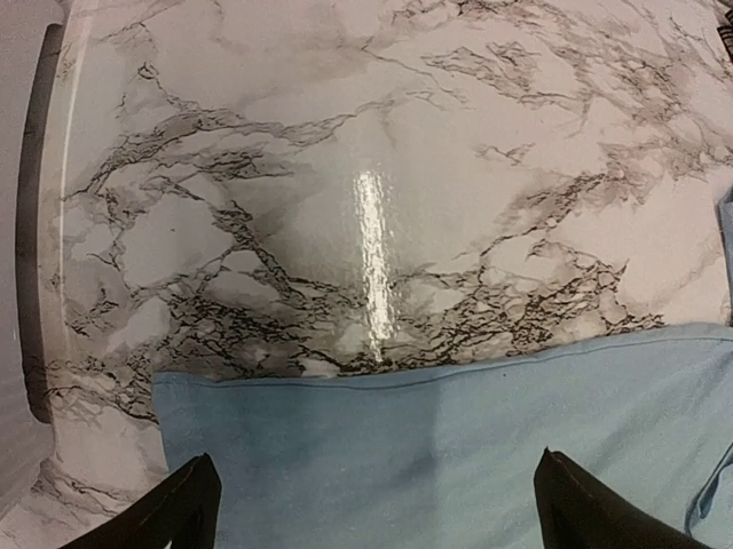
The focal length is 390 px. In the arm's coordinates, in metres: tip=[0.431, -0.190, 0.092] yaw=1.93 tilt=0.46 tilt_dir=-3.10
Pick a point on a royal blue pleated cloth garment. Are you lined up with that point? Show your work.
Royal blue pleated cloth garment: pixel (418, 458)
Going straight down, the gripper lands at: (351, 399)
Error right in the picture ~ 0.032 m
Error up in the picture ~ -0.033 m
Picture right, in the arm's axes = (cos(yaw), sin(yaw)) = (cos(1.93), sin(1.93)) = (-0.352, 0.936)
Picture up, in the arm's axes = (-sin(yaw), cos(yaw)) = (-0.936, -0.352)
Move = error right * picture right + error up * picture up = 0.032 * (-0.352, 0.936) + (-0.033) * (-0.936, -0.352) = (0.020, 0.042) m
New position = tip + move = (0.431, -0.190) + (0.020, 0.042) = (0.451, -0.148) m
Distance to move = sqrt(0.020**2 + 0.042**2) = 0.047 m
Lined up (within 0.02 m)? 0.047 >= 0.02, so no
